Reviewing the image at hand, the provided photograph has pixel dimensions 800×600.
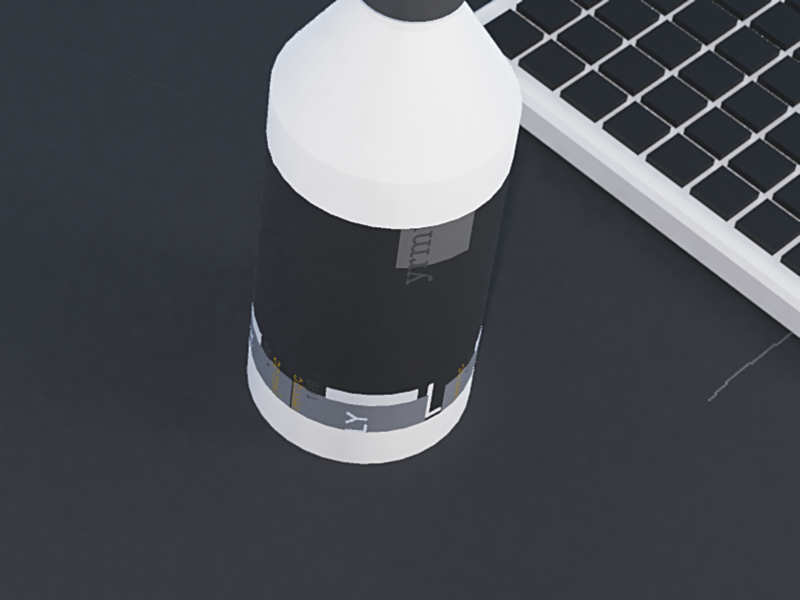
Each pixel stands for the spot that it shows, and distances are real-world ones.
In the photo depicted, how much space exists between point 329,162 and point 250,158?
16.9 cm

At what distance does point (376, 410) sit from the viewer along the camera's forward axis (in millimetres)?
743

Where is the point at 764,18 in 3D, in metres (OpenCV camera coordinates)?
(0.125, -0.096, 0.881)

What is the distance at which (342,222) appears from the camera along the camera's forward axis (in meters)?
0.685

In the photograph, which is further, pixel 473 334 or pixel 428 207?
pixel 473 334

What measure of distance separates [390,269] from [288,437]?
0.292ft

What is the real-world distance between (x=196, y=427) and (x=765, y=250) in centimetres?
19.0

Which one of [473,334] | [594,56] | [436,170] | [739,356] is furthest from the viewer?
[594,56]

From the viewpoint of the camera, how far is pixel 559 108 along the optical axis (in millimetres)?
847

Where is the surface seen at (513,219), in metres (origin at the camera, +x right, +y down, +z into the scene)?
(0.037, -0.026, 0.832)

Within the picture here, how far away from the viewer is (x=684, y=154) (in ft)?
2.738

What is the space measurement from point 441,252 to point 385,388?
0.057 meters

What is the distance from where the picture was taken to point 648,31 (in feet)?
2.857

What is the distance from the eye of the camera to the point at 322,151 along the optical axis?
673 mm

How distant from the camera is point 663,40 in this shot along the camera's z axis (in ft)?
2.850

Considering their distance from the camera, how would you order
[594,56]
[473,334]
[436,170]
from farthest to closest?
[594,56], [473,334], [436,170]

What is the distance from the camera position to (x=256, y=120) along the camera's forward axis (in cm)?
85.0

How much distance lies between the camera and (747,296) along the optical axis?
81.6 cm

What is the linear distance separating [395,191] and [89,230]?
6.65 inches

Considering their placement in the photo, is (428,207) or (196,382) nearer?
(428,207)

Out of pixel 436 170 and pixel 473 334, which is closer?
pixel 436 170

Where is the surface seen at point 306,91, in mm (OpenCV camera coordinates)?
(-24, -55, 675)

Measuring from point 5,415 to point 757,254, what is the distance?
24.0 cm
